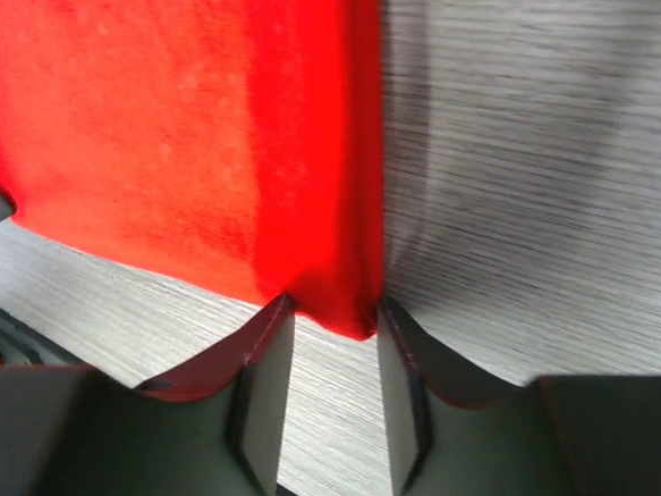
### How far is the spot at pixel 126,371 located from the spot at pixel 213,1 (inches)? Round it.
Roughly 11 inches.

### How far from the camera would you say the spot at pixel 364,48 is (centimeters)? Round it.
About 11 centimeters.

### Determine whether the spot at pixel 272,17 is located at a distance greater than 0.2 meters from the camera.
no

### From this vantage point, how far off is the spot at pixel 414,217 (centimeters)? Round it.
It's 13 centimeters away.

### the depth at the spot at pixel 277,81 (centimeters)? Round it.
I'd estimate 12 centimeters.

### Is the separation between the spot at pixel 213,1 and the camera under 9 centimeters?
no

